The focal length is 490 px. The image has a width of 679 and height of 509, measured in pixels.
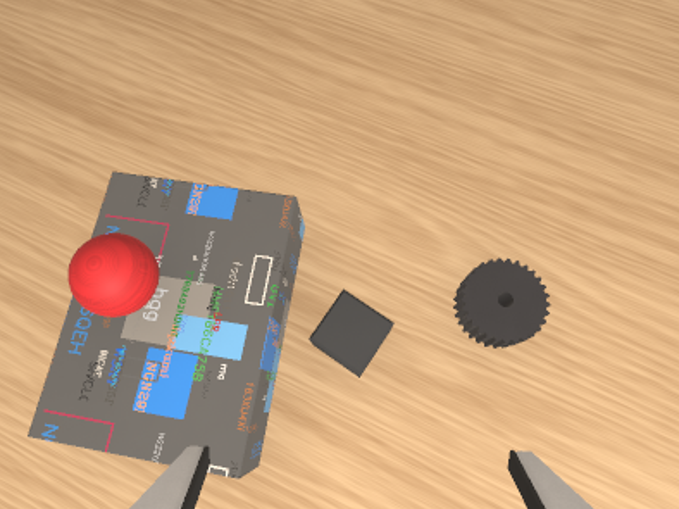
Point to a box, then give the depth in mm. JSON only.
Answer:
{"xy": [185, 333], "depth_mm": 241}

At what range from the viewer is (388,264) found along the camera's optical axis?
0.979 feet

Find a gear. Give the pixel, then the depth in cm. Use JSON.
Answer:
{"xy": [512, 294], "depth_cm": 26.7}

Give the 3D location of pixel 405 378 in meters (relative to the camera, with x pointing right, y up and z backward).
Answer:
(0.037, -0.070, -0.279)

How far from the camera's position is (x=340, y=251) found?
0.991 feet

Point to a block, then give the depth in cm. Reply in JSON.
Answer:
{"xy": [350, 333], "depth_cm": 25.5}

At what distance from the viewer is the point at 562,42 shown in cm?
34.0

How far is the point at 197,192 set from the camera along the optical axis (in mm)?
263

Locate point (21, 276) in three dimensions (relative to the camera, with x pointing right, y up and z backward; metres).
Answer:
(-0.201, -0.014, -0.304)

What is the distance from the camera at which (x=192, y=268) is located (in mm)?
250

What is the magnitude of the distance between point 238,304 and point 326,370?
0.231 ft

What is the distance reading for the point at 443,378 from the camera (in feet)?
0.91

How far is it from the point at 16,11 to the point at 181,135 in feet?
0.58

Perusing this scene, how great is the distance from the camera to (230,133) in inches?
12.93

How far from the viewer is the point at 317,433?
0.27 meters

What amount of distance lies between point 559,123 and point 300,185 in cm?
17.3

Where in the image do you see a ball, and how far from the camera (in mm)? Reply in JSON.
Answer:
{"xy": [112, 275], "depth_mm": 211}
